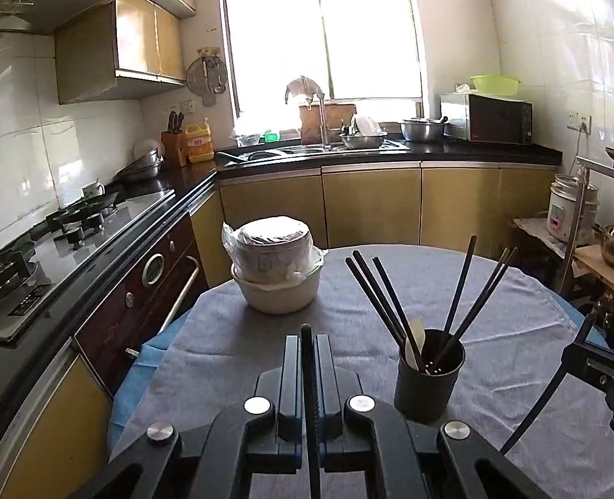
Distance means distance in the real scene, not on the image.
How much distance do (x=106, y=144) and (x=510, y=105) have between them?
2.042 meters

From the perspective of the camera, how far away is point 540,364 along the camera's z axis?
37.5 cm

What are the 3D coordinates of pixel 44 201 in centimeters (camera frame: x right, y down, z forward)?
(-95.2, -18.9, 81.4)

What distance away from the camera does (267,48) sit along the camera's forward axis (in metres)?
1.535

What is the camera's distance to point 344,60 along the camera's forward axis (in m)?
1.578

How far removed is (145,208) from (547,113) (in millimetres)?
1902

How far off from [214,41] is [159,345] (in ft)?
5.506

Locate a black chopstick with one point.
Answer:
(314, 448)

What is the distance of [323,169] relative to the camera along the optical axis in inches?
48.12

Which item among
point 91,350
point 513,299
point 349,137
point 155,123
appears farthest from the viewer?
point 155,123

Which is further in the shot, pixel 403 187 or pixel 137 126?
pixel 137 126

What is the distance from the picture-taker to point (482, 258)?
2.302 feet

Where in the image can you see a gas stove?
[25, 265]

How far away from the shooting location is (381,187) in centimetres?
125.3

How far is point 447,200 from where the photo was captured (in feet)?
4.184

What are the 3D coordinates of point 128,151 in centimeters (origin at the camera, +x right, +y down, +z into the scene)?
(-95.9, -54.3, 141.8)

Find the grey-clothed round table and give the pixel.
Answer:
(570,443)

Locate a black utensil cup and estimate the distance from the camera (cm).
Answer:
[428, 380], 30.1 cm

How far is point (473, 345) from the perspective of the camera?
44.9cm

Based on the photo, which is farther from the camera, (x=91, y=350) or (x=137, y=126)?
(x=137, y=126)

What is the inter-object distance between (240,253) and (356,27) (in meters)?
1.682
